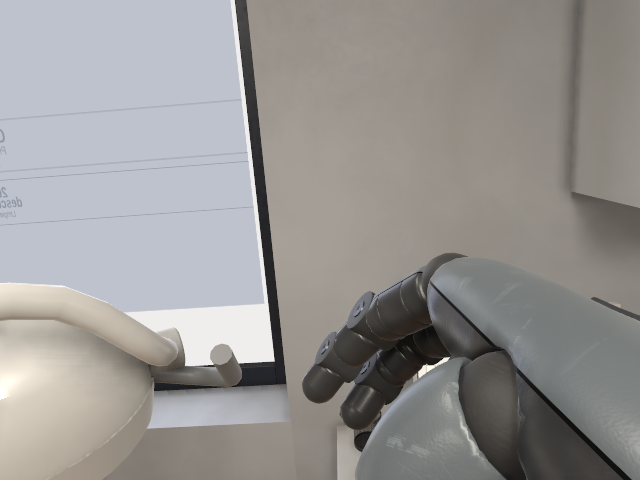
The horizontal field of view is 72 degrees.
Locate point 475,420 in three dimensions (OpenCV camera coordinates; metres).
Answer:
(0.027, 0.032, 0.078)

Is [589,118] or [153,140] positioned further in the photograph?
[153,140]

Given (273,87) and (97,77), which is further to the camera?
(97,77)

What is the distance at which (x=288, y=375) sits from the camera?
52.00 inches

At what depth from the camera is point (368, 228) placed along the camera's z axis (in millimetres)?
1210

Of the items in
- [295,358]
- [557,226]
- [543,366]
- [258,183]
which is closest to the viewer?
[543,366]

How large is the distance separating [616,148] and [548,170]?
0.671ft

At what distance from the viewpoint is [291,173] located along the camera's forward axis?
118.2 centimetres

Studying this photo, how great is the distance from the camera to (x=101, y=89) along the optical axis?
4.522ft

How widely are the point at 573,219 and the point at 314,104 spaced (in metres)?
0.755

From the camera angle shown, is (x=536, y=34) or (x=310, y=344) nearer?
(x=536, y=34)

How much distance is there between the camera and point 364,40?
110.0cm

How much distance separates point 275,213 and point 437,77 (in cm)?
54.4

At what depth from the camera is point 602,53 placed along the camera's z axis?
98.7cm

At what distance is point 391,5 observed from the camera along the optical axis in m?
1.080

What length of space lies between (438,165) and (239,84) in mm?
657

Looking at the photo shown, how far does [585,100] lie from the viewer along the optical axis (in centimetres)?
106.6

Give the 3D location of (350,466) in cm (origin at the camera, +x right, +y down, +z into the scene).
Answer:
(8.1, 60.4, 118.2)

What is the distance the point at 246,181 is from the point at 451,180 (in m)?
0.641

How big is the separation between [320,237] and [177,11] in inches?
31.62

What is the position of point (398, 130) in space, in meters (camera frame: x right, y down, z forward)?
(0.203, -0.284, 1.148)

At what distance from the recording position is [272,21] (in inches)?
43.16

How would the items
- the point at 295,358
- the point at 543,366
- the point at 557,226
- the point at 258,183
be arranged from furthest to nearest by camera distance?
the point at 258,183 > the point at 295,358 > the point at 557,226 > the point at 543,366
